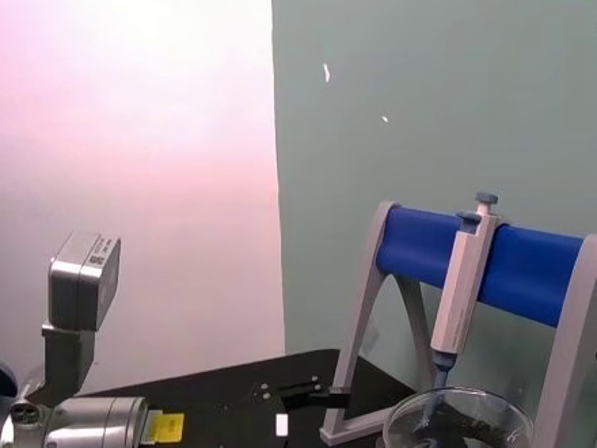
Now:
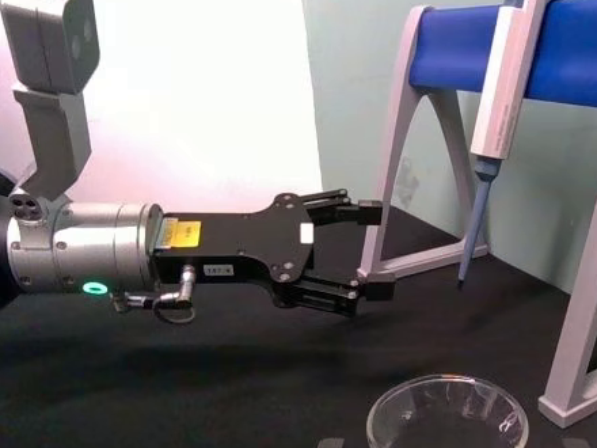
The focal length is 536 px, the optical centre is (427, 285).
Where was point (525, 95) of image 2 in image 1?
[478, 299]
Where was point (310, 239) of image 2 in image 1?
[284, 431]
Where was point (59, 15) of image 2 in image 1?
[97, 277]
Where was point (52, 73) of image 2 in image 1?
[79, 317]
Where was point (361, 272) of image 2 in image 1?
[324, 433]
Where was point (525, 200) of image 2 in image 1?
[478, 366]
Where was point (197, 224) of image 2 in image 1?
[180, 417]
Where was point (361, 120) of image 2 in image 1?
[327, 271]
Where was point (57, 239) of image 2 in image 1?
[48, 440]
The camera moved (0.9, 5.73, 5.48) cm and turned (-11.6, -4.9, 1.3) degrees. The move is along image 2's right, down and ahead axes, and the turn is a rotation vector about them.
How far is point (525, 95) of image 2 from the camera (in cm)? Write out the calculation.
Match in image 1: (478, 299)
Lens distortion: small
Corrected for the turn = (478, 299) rotated by (11.6, 4.9, -1.3) degrees = (525, 187)
Parallax in y = 187 - 95 = 92 px
Pixels from centre = 187 - 285 = -98 px
Depth = (focal length * move down - pixels from centre * move ahead) / parallax = (536 * 5.73 - (-98) * 5.48) / 92 = (3071.28 - (-537.04)) / 92 = 3608.32 / 92 = 39.2 cm
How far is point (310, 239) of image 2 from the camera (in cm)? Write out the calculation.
Match in image 1: (284, 431)
Lens distortion: small
Corrected for the turn = (284, 431) rotated by (11.6, 4.9, -1.3) degrees = (338, 320)
Parallax in y = 320 - 239 = 81 px
Pixels from centre = 320 - 285 = 35 px
Depth = (focal length * move down - pixels from centre * move ahead) / parallax = (536 * 5.73 - 35 * 5.48) / 81 = (3071.28 - 191.8) / 81 = 2879.48 / 81 = 35.5 cm
